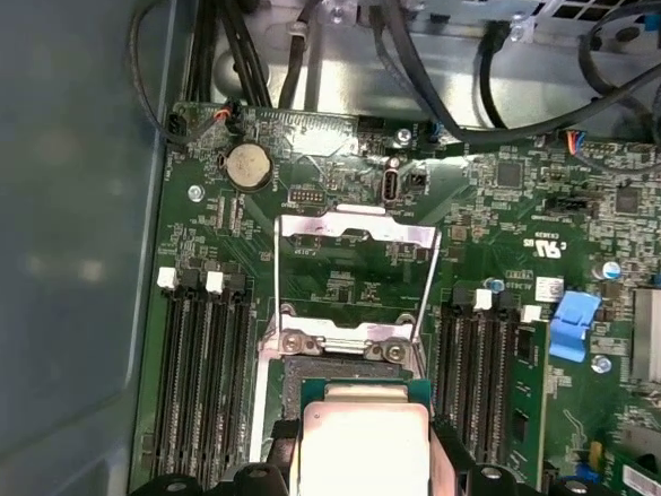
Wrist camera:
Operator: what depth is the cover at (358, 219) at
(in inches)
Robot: 8.0 in
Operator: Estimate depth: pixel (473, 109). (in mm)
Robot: 228 mm
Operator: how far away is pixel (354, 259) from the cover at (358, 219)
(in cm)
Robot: 1.9 cm
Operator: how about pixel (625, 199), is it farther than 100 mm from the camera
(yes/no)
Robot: Yes
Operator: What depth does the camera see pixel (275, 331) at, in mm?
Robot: 202 mm
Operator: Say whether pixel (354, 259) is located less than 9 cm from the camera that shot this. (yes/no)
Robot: No
